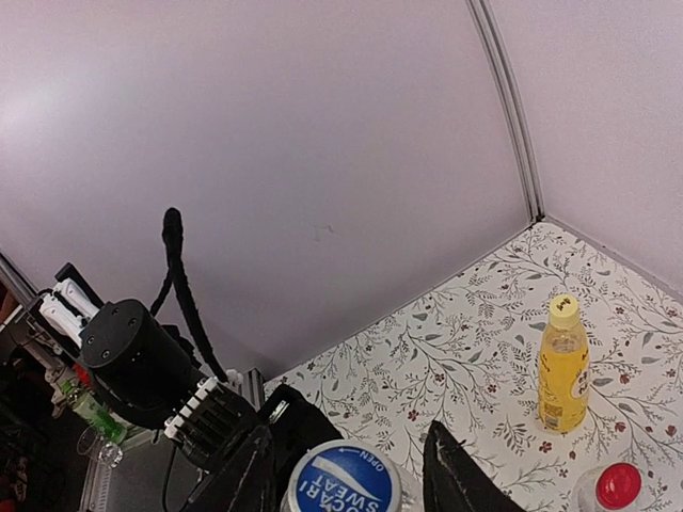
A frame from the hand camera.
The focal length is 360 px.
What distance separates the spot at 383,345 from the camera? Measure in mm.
around 662 mm
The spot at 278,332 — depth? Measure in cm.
around 73.9 cm
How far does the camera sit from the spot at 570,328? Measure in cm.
around 28.9 cm
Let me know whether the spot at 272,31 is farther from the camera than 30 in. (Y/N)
N
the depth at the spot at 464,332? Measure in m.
around 0.595 m
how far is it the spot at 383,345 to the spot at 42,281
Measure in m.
around 0.690 m
